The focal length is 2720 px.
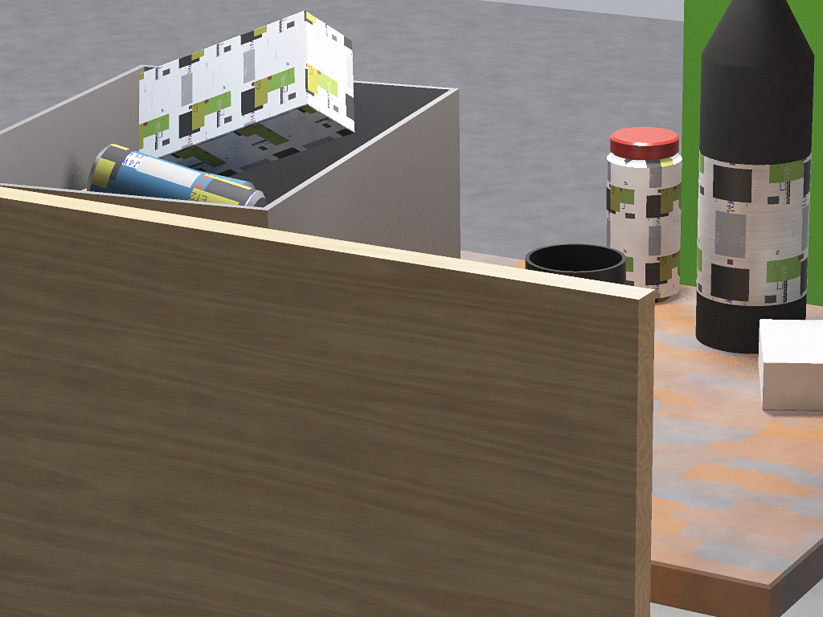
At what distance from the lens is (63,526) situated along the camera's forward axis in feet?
5.665

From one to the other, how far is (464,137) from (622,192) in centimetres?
364.3

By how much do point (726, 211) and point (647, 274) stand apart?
0.157m

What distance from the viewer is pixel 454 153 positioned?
90.91 inches

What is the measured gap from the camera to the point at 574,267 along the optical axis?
85.94 inches

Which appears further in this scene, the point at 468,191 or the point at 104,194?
the point at 468,191

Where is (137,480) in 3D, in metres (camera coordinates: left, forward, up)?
(0.170, 1.684, -0.107)

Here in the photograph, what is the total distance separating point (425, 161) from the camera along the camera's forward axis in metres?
2.245

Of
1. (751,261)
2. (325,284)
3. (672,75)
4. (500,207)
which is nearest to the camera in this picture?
(325,284)

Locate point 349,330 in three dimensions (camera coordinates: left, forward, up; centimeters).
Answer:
(3.6, 157.0, -1.3)

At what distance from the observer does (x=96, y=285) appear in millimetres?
1659

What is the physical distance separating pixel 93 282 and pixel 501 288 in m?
0.287

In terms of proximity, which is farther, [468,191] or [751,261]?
[468,191]

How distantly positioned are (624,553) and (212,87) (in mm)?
806

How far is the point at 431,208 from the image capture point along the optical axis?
226.9 cm

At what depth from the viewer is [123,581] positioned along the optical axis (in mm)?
1713

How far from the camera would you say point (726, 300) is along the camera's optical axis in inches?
84.69

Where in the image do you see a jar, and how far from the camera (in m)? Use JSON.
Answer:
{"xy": [645, 206], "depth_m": 2.253}
